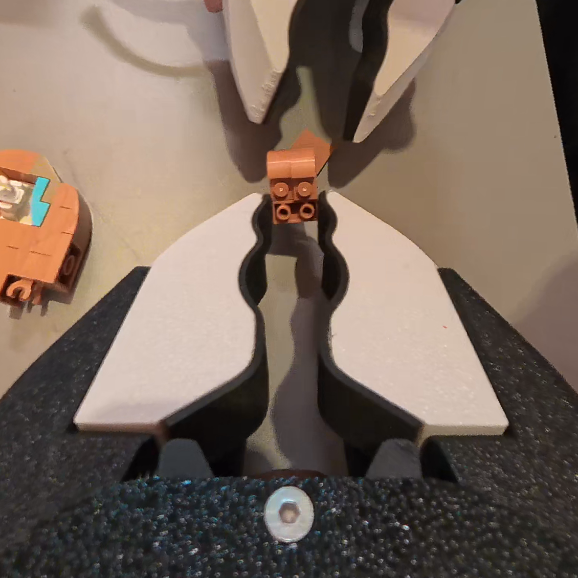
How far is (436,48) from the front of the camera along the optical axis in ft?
0.663

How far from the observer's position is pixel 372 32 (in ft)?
0.424

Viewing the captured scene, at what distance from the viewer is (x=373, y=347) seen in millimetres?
77

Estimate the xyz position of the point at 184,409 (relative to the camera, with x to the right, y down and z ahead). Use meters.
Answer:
(-0.016, 0.018, 0.068)

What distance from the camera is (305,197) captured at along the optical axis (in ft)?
0.438

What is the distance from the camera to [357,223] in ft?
0.354

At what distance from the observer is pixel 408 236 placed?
0.179m

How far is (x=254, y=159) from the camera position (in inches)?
6.58

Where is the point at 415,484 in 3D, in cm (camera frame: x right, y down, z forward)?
(1.6, 2.4, 5.6)

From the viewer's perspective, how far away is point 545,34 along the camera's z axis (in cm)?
23.2

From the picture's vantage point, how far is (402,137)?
18.7 cm

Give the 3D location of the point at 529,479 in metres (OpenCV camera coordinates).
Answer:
(0.033, 0.025, 0.060)
